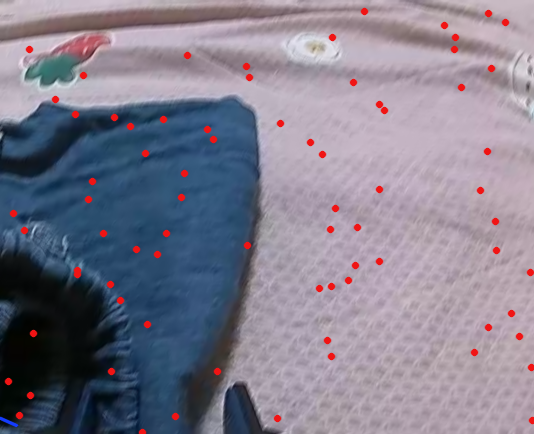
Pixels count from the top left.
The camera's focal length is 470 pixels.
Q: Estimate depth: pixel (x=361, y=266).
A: 16.1 centimetres.
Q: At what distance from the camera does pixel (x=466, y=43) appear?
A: 27.0 centimetres.
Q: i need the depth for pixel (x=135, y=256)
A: 13.8 centimetres.
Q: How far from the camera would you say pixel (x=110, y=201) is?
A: 15.5 centimetres.
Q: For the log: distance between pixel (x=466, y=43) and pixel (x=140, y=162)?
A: 22.7 centimetres.
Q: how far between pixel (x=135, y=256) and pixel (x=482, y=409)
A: 11.7 centimetres.
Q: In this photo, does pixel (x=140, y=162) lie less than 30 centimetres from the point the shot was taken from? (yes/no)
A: Yes.
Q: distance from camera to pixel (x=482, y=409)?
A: 12.3 centimetres.
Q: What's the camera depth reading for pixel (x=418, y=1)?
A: 30.6 centimetres.
